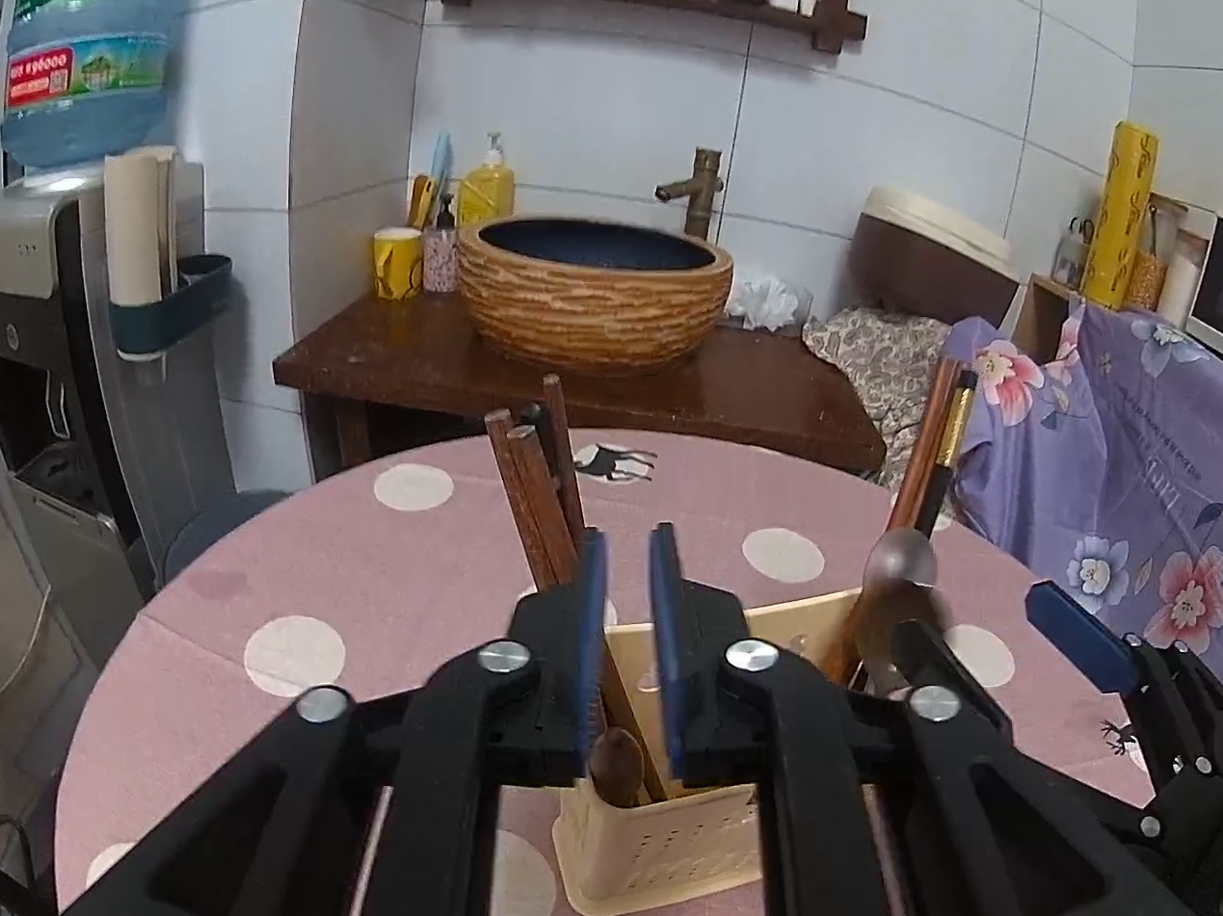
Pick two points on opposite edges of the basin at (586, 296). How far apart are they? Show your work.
Physical size ~ 32.8 cm
Edge pixels: (460, 280), (721, 310)
Size in pixels = sqrt((721 - 460)**2 + (310 - 280)**2) = 263 px
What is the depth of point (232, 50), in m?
0.549
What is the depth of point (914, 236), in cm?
79.8
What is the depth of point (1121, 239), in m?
0.764
